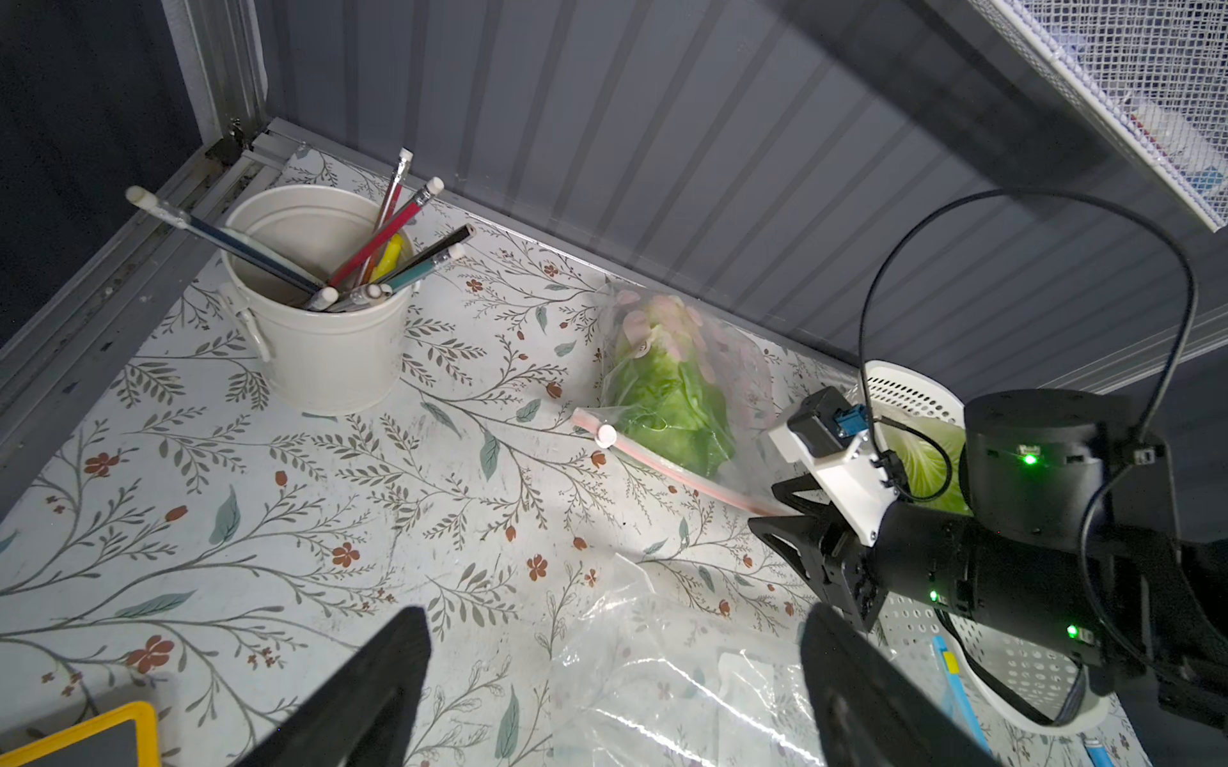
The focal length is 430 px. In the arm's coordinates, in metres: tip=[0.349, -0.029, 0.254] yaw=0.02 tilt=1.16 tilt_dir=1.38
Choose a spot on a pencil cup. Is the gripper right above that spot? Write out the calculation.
Pencil cup: at (330, 358)
Going straight down, the gripper lands at: (451, 690)
Gap right in the image: about -0.116 m
Gap up in the image: about 0.150 m
Image right, in the arm's axes = (cos(yaw), sin(yaw)) = (cos(0.02), sin(0.02)) = (1.000, 0.020)
Image up, in the arm's axes = (-sin(yaw), cos(yaw)) = (-0.020, 1.000)
Move = gap right * image right + gap up * image up = -0.116 * (1.000, 0.020) + 0.150 * (-0.020, 1.000) = (-0.119, 0.148) m
Goal = tip + move = (0.349, -0.029) + (-0.119, 0.148) = (0.230, 0.119) m
Distance to move = sqrt((-0.119)^2 + 0.148^2) = 0.190 m
Lined up (within 0.02 m)? 0.190 >= 0.02, so no
